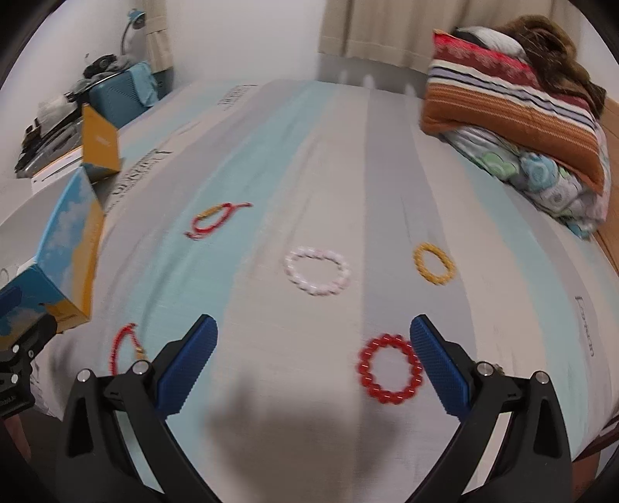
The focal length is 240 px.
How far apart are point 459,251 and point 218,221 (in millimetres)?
369

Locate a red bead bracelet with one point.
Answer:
(391, 370)

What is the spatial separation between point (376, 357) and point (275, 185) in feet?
1.026

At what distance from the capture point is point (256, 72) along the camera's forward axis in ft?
2.915

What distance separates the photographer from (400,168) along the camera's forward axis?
491 mm

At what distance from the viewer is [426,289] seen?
0.917 ft

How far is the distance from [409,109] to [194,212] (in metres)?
0.859

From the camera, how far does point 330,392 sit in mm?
198

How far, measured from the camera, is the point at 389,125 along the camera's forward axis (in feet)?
2.158

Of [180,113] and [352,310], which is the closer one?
[352,310]

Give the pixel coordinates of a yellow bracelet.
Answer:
(433,263)

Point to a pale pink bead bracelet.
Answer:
[317, 271]

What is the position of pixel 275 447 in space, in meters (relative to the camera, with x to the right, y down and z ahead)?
(-0.037, 0.175, 0.158)

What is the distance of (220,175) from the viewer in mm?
409

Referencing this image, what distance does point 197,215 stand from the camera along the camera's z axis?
0.328 m

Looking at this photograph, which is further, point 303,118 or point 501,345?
point 303,118

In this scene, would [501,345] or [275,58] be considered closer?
[501,345]

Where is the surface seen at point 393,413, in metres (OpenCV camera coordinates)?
(0.075, 0.158, 0.186)

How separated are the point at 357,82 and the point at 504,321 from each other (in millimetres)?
1111

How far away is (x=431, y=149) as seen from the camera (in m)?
0.600
